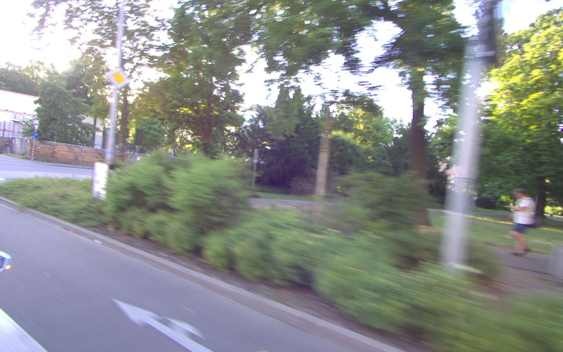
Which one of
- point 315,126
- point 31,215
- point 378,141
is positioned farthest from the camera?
point 378,141

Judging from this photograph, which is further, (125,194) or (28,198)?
(28,198)

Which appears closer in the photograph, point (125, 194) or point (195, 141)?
point (125, 194)

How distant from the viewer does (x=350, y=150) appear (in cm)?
2676

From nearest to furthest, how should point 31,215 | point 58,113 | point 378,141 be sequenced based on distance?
1. point 31,215
2. point 58,113
3. point 378,141

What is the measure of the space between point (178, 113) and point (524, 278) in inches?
769

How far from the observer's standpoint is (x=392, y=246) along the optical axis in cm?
496

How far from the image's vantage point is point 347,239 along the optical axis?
16.0ft

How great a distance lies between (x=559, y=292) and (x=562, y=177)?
89.9 feet

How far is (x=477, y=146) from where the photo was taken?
377 centimetres

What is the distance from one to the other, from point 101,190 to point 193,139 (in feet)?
53.2

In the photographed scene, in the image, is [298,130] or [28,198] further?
[298,130]

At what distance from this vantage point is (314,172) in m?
23.5

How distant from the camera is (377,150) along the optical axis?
36.6m

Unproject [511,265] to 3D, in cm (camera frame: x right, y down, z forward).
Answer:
(542, 185, 686)

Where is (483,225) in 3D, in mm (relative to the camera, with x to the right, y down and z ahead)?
(13285, 2649, 19204)

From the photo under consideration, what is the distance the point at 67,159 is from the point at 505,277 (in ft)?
130

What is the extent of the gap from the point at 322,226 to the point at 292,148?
17116 mm

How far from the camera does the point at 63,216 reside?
21.0 feet

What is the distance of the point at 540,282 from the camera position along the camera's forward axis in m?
5.71

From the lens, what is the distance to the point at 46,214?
21.8ft

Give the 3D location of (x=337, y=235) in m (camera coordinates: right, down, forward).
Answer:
(0.82, 0.74, 4.30)

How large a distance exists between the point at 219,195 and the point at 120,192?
7.76ft
